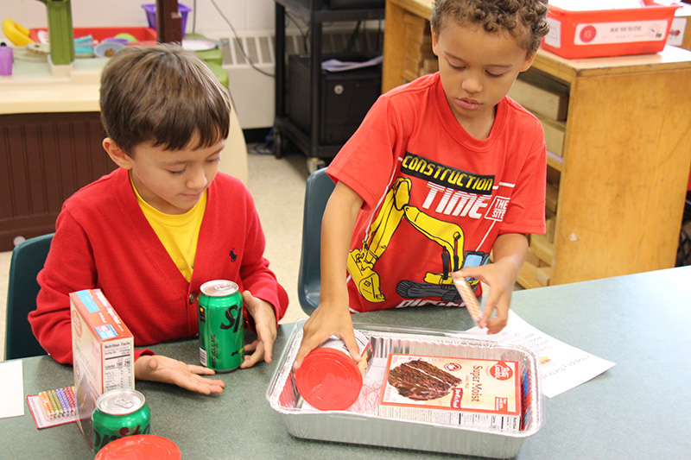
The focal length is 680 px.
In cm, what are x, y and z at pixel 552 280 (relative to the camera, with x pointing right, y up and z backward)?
(67, -17, -222)

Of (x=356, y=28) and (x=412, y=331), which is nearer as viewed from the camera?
(x=412, y=331)

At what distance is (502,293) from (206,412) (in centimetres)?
45

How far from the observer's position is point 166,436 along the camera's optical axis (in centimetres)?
88

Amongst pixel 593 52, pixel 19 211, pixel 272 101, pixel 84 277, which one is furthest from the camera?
pixel 272 101

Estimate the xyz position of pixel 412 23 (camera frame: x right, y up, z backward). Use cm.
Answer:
(28, 87, -286)

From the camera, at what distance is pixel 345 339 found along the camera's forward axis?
2.95 ft

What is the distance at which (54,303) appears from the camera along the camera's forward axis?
3.25 feet

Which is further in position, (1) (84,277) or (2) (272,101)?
(2) (272,101)

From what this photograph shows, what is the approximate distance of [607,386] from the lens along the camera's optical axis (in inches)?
40.4

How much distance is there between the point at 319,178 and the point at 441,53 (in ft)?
1.64

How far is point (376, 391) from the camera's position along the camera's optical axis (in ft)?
3.04

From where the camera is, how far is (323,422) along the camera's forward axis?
0.86 meters

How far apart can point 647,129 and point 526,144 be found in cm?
112

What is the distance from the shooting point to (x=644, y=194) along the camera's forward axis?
2.19m

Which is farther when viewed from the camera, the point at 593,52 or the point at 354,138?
the point at 593,52

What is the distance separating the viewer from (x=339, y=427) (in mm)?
863

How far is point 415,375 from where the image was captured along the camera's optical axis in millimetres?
910

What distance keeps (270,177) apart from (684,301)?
242 cm

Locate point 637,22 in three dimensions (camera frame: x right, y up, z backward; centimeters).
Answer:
(87, 61, -202)

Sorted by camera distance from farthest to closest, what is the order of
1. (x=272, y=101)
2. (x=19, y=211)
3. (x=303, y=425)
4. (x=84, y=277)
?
(x=272, y=101)
(x=19, y=211)
(x=84, y=277)
(x=303, y=425)

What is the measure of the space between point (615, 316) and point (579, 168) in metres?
0.97

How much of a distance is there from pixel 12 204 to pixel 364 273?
69.2 inches
